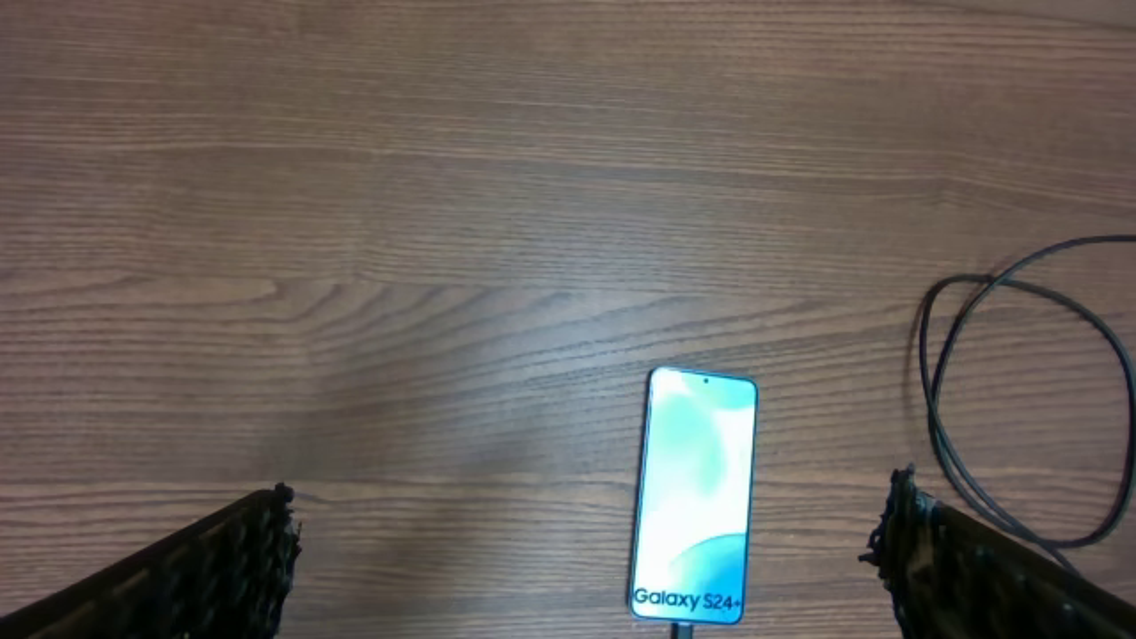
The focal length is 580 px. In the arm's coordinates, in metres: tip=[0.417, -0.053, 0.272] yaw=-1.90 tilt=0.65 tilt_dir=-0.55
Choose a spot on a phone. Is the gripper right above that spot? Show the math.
Phone: at (696, 494)
Spot straight below the gripper: (491, 450)
Offset right in the picture ≈ 0.133 m
Offset up in the picture ≈ -0.027 m
Picture right, in the arm's axes = (cos(yaw), sin(yaw)) = (cos(-1.90), sin(-1.90)) = (-0.323, -0.946)
Picture up, in the arm's axes = (-sin(yaw), cos(yaw)) = (0.946, -0.323)
Move = offset right × picture right + offset up × picture up = 0.133 × (-0.323, -0.946) + (-0.027) × (0.946, -0.323) = (-0.069, -0.117) m
Goal = tip + move = (0.417, -0.053) + (-0.069, -0.117) = (0.348, -0.170) m
Distance to move = √((-0.069)² + (-0.117)²) = 0.136 m
Lined up (within 0.02 m)? 0.136 ≥ 0.02, so no
